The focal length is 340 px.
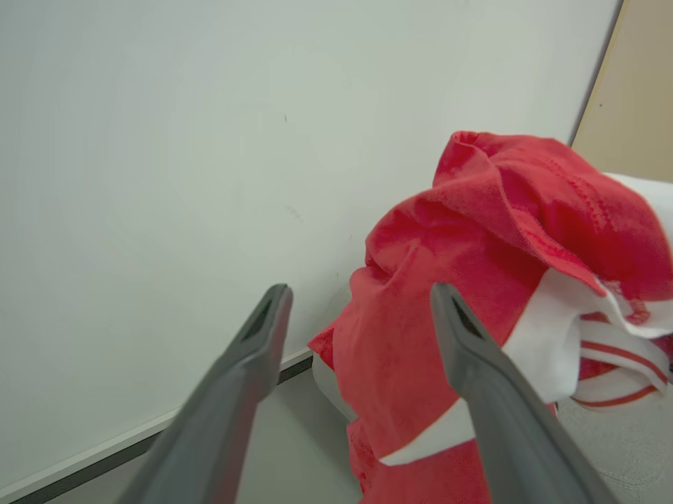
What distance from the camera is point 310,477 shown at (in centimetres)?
65.4

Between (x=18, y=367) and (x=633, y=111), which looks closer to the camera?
(x=18, y=367)

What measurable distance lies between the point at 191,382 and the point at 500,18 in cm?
107.8

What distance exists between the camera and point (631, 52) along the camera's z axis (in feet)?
3.295

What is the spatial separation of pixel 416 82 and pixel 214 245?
1.751 ft

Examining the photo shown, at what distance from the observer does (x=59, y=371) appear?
50.3 cm

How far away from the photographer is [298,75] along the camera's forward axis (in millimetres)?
561

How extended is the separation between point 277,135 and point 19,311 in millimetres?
437

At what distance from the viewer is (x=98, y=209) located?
458 mm

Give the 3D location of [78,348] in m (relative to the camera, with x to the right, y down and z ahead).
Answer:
(-0.381, 0.143, 0.508)

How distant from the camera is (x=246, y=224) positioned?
0.608 metres

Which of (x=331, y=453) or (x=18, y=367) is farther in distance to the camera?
(x=331, y=453)

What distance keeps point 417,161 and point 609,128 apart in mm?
781

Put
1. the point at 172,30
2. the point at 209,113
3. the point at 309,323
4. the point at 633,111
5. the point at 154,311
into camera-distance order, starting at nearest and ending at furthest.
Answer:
the point at 172,30
the point at 209,113
the point at 154,311
the point at 309,323
the point at 633,111

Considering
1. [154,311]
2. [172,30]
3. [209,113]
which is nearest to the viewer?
[172,30]

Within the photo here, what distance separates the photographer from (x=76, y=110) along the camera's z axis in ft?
1.328

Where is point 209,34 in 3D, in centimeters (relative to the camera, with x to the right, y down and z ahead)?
(-16.6, -28.6, 46.0)

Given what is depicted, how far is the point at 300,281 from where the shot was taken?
0.749m

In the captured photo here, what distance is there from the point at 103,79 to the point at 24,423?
0.506 metres

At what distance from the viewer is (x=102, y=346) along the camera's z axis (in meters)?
0.530

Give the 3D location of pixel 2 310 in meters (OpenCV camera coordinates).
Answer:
(-0.420, 0.074, 0.429)

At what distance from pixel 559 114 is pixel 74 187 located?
147.5cm

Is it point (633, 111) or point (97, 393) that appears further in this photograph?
point (633, 111)
